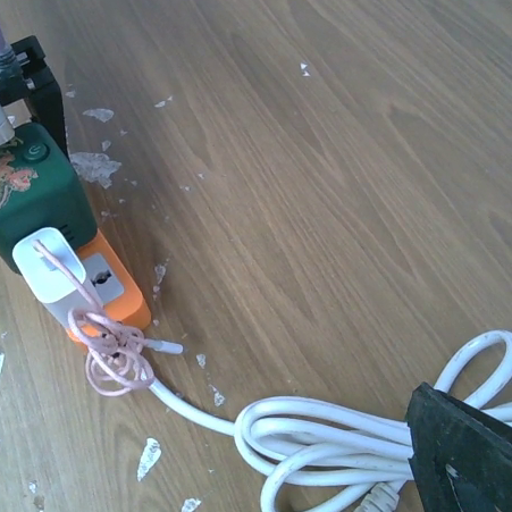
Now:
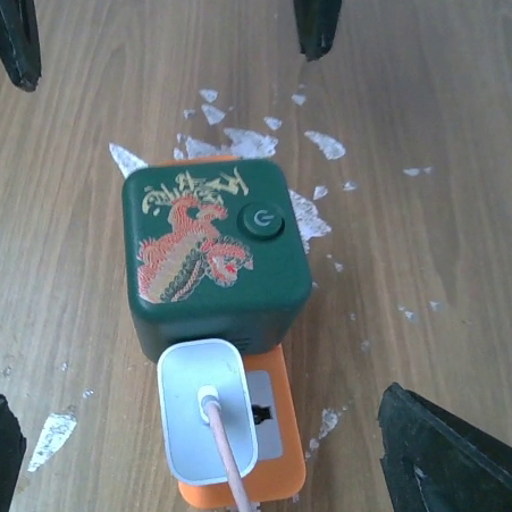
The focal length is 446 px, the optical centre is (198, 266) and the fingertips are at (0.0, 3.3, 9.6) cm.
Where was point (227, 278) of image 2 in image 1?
[25, 186]
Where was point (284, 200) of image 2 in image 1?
[45, 137]
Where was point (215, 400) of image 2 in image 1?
[49, 253]
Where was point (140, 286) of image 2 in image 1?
out of view
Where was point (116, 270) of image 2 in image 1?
out of view
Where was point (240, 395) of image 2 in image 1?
[63, 247]
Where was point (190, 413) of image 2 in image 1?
[41, 270]
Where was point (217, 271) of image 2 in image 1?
[18, 185]
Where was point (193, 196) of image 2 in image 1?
out of view
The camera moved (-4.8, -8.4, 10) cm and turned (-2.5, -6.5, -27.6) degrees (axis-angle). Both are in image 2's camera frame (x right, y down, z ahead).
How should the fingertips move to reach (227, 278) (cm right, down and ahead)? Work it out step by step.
In image 1: (25, 186)
Lens distortion: small
Without the rotation = (25, 186) rotated by (2.5, 6.5, 27.6) degrees = (137, 111)
Shift in y = 111 - 278 = -167 px
Pixels from centre = 111 - 266 = -155 px
Depth = (focal length × move down - pixels from centre × move ahead) / shift = (446 × (-8.4) - (-155) × 10) / (-167) = (-3746.4 - (-1550)) / (-167) = -2196.4 / (-167) = 13.2 cm
Right of the camera = (x - centre x) × depth / focal length = (227 - 198) × 13.2 / 446 = 0.9 cm
Down from the camera = (y - centre y) × depth / focal length = (278 - 266) × 13.2 / 446 = 0.4 cm
From the fingertips = (right, down, depth) - fingertips = (0.9, 0.4, 13.2) - (0.0, 3.3, 9.6) = (0.9, -2.9, 3.6) cm
Between the fingers? no
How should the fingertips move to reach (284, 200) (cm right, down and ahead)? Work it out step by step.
In image 1: (45, 137)
Lens distortion: small
Without the rotation = (45, 137) rotated by (2.5, 6.5, 27.6) degrees = (176, 75)
Shift in y = 75 - 200 = -125 px
Pixels from centre = 75 - 266 = -191 px
Depth = (focal length × move down - pixels from centre × move ahead) / shift = (446 × (-8.4) - (-191) × 10) / (-125) = (-3746.4 - (-1910)) / (-125) = -1836.4 / (-125) = 14.7 cm
Right of the camera = (x - centre x) × depth / focal length = (284 - 198) × 14.7 / 446 = 2.8 cm
Down from the camera = (y - centre y) × depth / focal length = (200 - 266) × 14.7 / 446 = -2.2 cm
From the fingertips = (right, down, depth) - fingertips = (2.8, -2.2, 14.7) - (0.0, 3.3, 9.6) = (2.8, -5.5, 5.1) cm
Between the fingers? no
